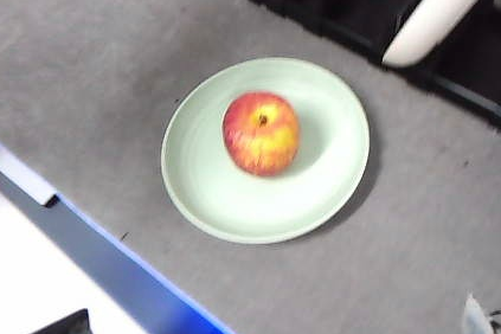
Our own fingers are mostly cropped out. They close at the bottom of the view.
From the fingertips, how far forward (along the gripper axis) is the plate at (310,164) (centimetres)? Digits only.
38.2
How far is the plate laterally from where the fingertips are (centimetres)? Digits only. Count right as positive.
2.7
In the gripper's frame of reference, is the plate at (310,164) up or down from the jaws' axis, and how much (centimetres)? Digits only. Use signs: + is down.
6.2
